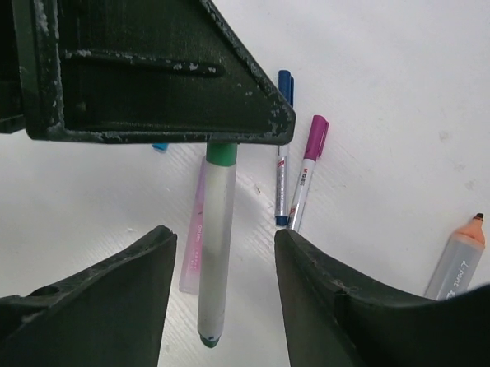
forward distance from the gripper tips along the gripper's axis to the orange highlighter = 5.0 cm
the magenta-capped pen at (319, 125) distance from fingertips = 17.2 cm
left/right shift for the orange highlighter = 18.8 cm to the right
